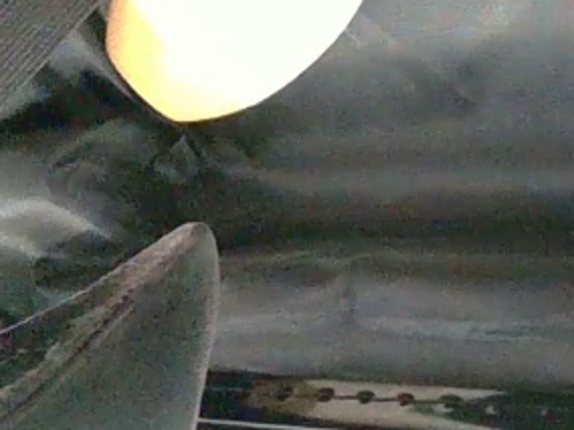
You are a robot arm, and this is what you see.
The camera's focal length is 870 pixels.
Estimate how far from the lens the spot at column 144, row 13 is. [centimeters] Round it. The spot at column 144, row 13 appears at a camera distance of 26 cm.
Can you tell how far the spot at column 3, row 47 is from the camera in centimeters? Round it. Relative to the camera, the spot at column 3, row 47 sits at a depth of 21 cm.
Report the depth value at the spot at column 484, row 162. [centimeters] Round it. The spot at column 484, row 162 has a depth from the camera of 25 cm.
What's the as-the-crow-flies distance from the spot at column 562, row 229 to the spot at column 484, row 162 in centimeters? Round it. The real-world distance between the spot at column 562, row 229 and the spot at column 484, row 162 is approximately 4 cm.
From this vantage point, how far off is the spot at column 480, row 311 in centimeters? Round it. In camera coordinates, the spot at column 480, row 311 has a depth of 21 cm.
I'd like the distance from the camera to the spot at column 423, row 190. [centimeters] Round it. The estimated depth of the spot at column 423, row 190 from the camera is 26 cm.
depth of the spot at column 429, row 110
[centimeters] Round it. The spot at column 429, row 110 appears at a camera distance of 26 cm.
